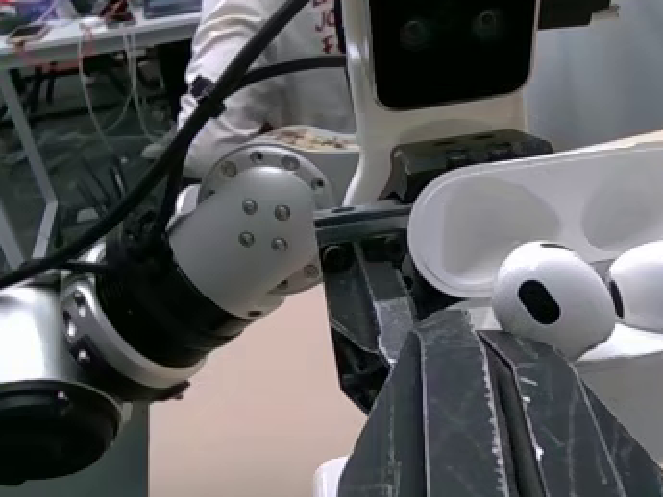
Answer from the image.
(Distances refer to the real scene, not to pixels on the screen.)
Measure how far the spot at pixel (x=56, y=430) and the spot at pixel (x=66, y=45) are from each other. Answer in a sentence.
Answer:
I'd say 140.8 cm.
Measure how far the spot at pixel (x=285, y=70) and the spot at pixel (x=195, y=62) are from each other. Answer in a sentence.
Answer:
I'd say 81.3 cm.
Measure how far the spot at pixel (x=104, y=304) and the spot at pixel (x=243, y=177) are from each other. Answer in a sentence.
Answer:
I'd say 7.3 cm.
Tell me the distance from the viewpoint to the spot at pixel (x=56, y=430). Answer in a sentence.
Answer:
The depth is 29.1 cm.
